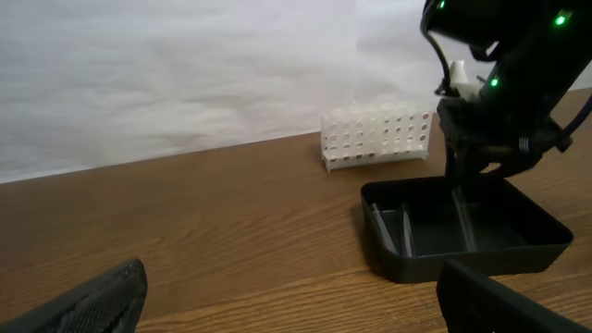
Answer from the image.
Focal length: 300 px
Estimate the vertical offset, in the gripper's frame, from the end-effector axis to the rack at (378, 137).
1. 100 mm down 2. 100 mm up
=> 1
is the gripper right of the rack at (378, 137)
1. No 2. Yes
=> 1
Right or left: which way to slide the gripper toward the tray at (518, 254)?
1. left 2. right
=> 2
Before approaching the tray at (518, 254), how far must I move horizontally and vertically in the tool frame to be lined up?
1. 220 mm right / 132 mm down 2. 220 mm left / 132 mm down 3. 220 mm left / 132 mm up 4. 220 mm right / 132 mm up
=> 1
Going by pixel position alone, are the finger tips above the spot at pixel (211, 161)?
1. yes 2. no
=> 2
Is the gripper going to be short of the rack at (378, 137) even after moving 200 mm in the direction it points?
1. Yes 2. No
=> 1
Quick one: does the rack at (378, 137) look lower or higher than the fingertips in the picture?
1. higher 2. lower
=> 1
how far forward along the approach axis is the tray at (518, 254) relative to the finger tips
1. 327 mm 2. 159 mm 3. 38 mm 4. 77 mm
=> 2
